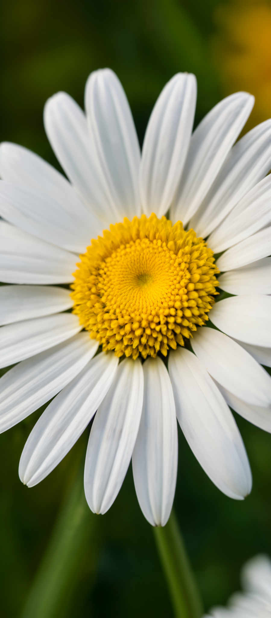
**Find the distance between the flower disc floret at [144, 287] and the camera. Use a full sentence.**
The scene depth at the flower disc floret at [144, 287] is 0.102 m.

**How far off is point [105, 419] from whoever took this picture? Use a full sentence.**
The distance between the camera and point [105, 419] comes out to 0.091 m.

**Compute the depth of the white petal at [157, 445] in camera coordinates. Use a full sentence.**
From where the picture was taken, the white petal at [157, 445] is about 0.088 m away.

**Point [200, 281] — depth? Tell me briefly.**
Along the camera's viewing axis, point [200, 281] is 0.096 m out.

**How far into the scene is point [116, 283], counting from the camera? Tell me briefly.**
Point [116, 283] sits 0.102 m from the camera.

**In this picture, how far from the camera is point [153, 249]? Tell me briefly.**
The camera is separated from point [153, 249] by 0.100 m.

